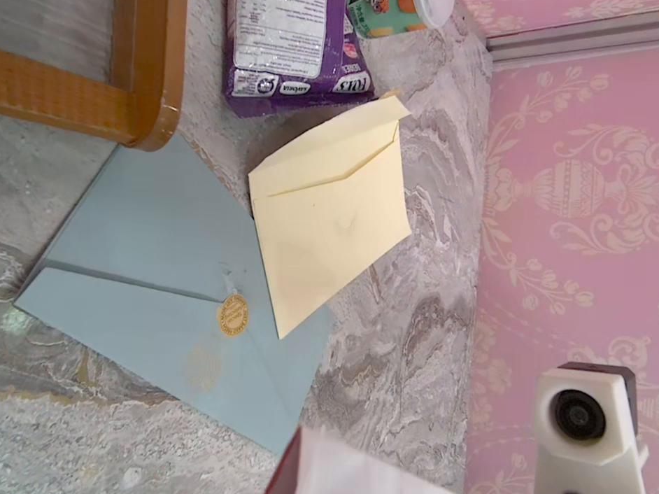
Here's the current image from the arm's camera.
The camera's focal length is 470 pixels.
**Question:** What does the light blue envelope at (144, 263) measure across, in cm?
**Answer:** 10.8 centimetres

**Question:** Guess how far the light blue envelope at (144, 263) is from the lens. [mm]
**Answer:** 241 millimetres.

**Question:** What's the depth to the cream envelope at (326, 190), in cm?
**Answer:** Close to 37.0 centimetres.

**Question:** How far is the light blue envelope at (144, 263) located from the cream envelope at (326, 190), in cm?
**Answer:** Around 16.6 centimetres, point to point.

